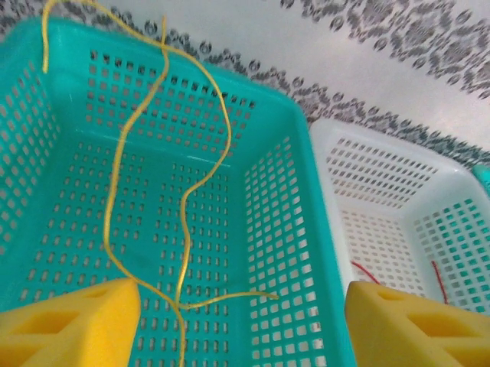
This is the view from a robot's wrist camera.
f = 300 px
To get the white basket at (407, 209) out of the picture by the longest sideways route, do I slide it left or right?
Left
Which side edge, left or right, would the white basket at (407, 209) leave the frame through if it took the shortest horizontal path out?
Right
